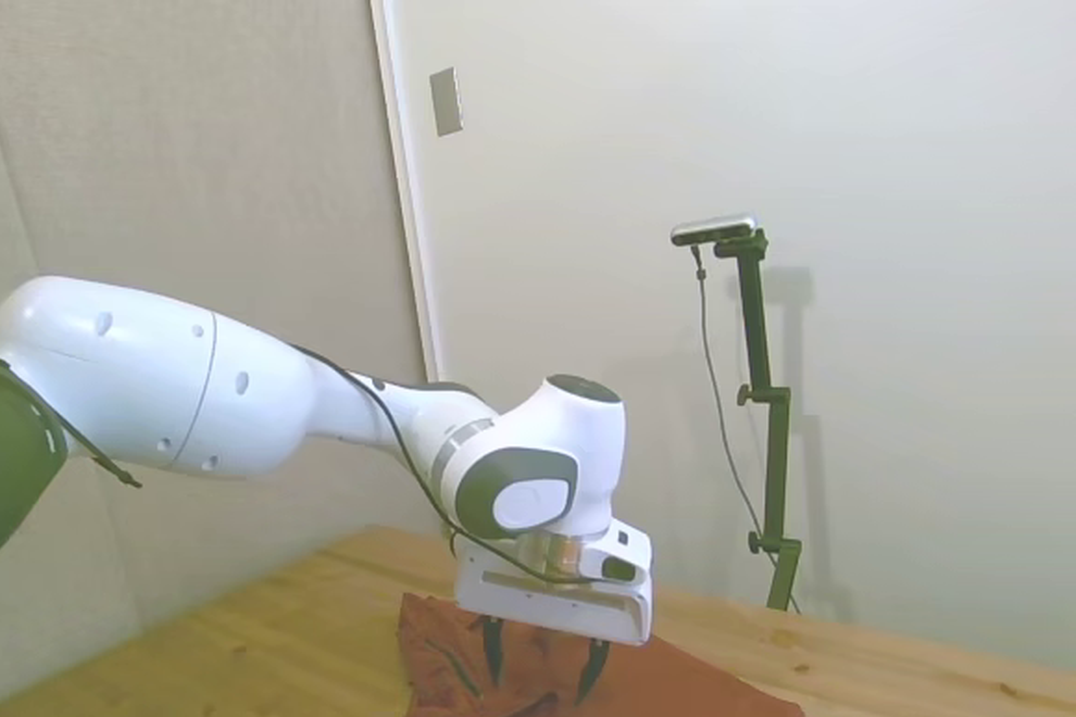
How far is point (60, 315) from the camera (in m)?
0.411
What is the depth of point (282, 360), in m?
0.484
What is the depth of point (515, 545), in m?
0.726
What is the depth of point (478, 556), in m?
0.718
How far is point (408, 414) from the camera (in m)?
0.665
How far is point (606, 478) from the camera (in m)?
0.643
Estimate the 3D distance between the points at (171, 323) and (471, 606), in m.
0.419
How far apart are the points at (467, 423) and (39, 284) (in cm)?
32.4
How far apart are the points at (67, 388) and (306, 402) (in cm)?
14.3
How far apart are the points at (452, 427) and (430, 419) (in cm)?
3.4
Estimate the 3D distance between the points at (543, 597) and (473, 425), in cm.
20.3
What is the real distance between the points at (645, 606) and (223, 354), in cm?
44.1
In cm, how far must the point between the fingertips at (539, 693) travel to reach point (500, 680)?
4.5
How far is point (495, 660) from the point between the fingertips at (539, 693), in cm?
6.4
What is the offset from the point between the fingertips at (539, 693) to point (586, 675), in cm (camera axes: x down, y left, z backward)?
-3.1, -4.4, 3.6
